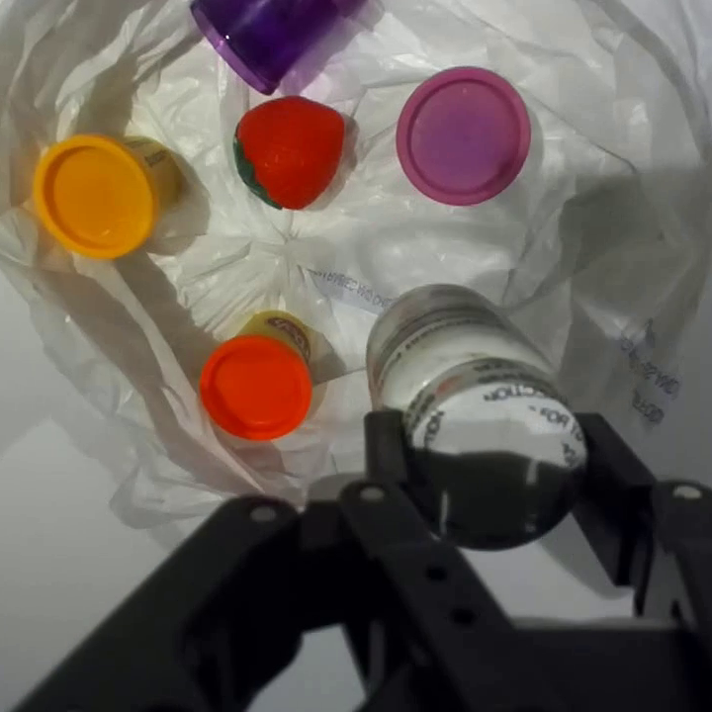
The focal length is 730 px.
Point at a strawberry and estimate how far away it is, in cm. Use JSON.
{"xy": [288, 136], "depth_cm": 29.8}
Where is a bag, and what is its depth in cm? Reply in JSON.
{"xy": [586, 248], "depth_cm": 33.2}
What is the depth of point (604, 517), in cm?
14.5
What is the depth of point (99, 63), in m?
0.298
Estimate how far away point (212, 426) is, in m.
0.326
